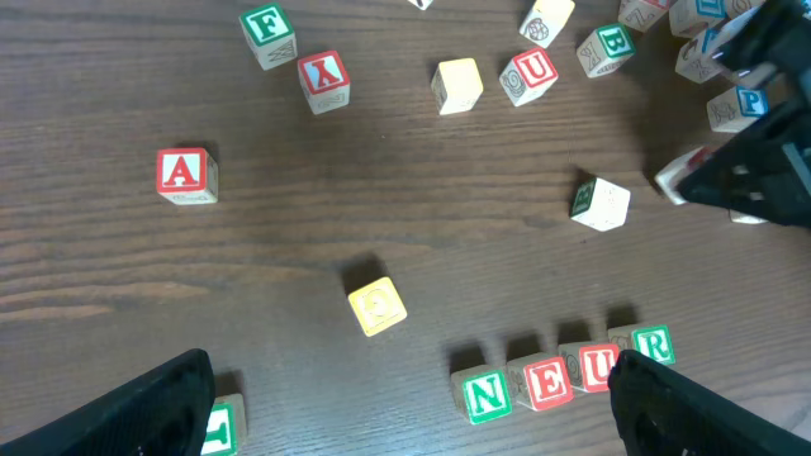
- If motion from the green-lettered cube located at (269, 32)'s position to the yellow-topped cube located at (458, 86)'s position continued one more equal step, would it end up to the left or right of the yellow-topped cube located at (458, 86)?
= right
- Which of the yellow-faced cube located at (378, 308) or the green-lettered cube located at (269, 32) sits with a smaller gap to the image's upper border?
= the green-lettered cube
- With pixel x growing to the right, is the x of the yellow-topped cube located at (458, 86) minus the x of the green-lettered cube located at (269, 32) positive or negative?
= positive
